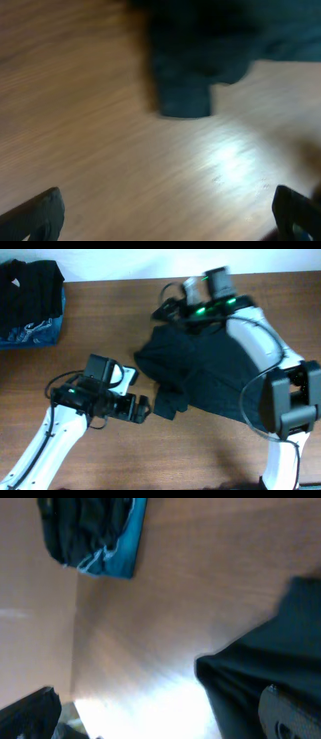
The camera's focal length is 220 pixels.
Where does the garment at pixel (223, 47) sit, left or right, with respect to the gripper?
right
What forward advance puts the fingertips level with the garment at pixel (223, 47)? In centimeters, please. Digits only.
17.7
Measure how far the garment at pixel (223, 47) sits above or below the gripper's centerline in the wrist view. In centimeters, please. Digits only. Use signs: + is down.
-4.1
